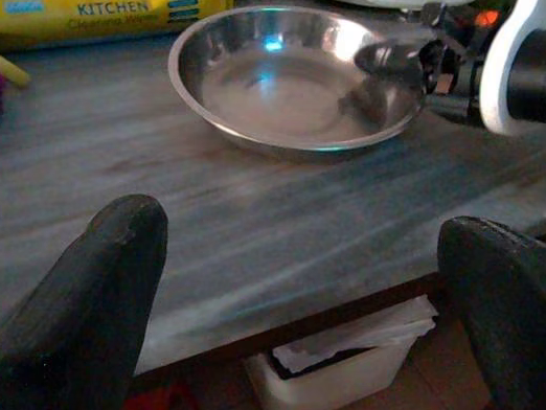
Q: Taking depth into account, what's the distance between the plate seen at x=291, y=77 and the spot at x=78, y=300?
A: About 0.272 m apart.
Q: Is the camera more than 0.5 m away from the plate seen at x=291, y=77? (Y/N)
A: N
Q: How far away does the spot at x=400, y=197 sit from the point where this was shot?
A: The camera is 0.215 m from the spot at x=400, y=197.
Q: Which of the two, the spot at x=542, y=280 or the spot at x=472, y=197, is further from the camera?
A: That's the spot at x=472, y=197.
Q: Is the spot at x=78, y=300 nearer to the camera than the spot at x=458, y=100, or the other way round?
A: The spot at x=78, y=300 is closer to the camera.
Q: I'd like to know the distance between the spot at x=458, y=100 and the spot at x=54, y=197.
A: Straight line: 0.218 m.
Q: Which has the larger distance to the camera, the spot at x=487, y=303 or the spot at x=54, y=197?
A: I think the spot at x=54, y=197.
